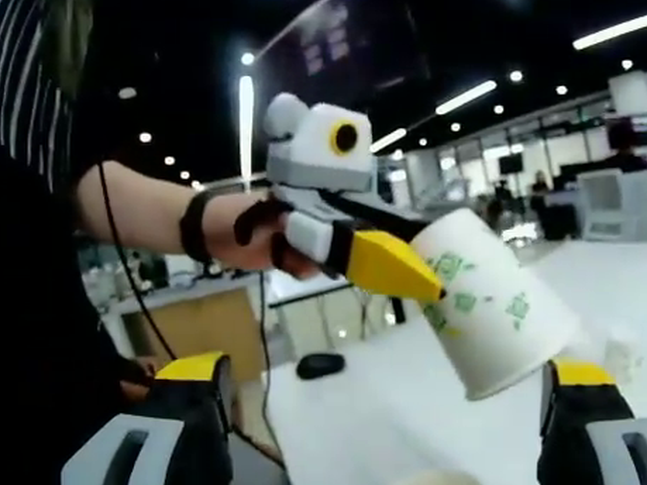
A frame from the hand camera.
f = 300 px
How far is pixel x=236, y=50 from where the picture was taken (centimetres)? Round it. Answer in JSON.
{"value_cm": 238}

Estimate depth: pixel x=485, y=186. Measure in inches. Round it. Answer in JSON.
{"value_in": 183}

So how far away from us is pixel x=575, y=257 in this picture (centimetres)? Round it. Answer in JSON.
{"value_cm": 73}

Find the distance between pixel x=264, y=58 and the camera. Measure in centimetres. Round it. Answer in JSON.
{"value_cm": 81}

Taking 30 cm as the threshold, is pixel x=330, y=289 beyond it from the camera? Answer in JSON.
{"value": true}

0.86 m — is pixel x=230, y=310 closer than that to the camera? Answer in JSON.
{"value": false}

